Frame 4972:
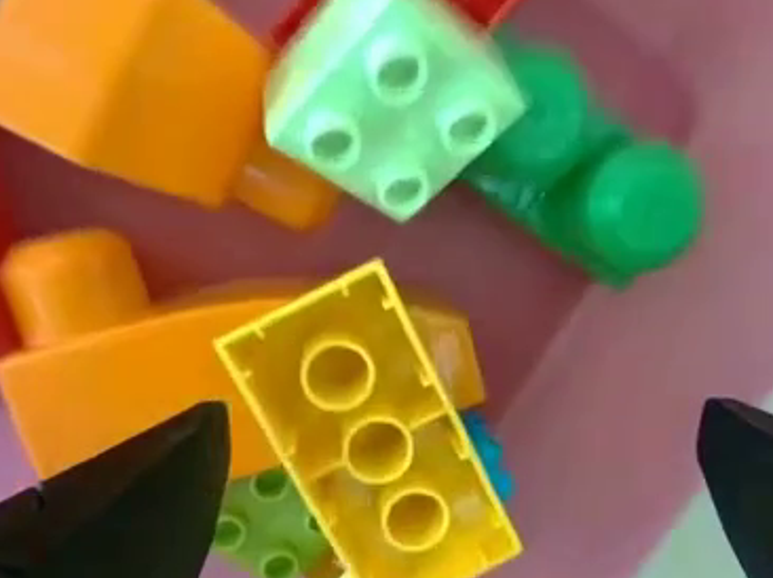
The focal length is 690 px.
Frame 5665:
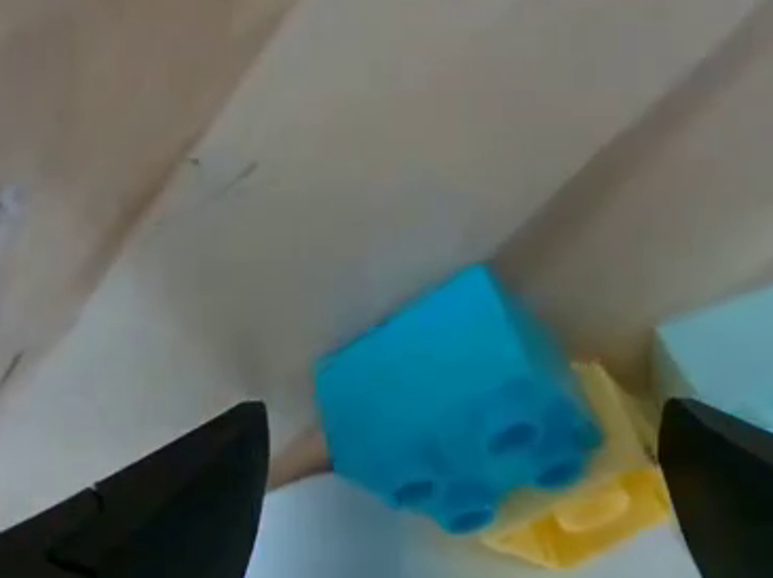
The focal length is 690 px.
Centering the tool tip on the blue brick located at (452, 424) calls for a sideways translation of 4 mm to the left.
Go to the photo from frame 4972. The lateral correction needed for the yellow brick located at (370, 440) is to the left.
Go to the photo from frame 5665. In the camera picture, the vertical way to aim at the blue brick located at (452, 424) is up.
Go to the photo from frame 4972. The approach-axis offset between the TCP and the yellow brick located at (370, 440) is 16 mm.
